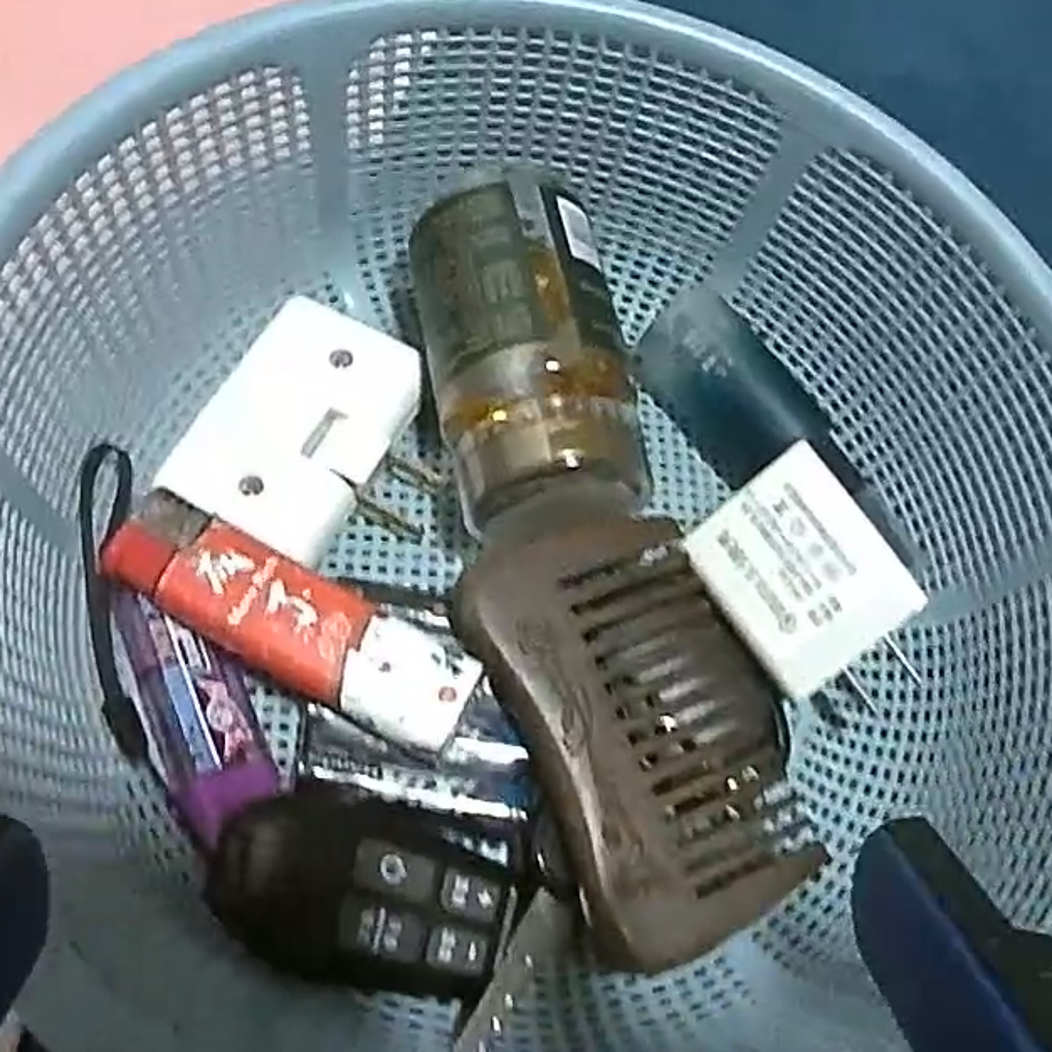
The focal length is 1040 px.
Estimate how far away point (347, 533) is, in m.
0.235
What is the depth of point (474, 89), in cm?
23.4
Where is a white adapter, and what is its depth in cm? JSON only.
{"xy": [298, 431], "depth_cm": 22.8}
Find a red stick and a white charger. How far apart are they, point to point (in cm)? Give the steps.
Red stick: pixel (281, 622), depth ≈ 20.1 cm
White charger: pixel (802, 582), depth ≈ 21.4 cm
Difference in the image plane ≈ 10.9 cm
Depth difference = 21.4 - 20.1 = 1.3 cm
Distance = sqrt(difference in the image plane^2 + depth difference^2) = sqrt(10.9^2 + 1.3^2) = 11.0 cm
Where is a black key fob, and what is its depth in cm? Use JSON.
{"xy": [370, 901], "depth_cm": 18.6}
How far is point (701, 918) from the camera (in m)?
0.190
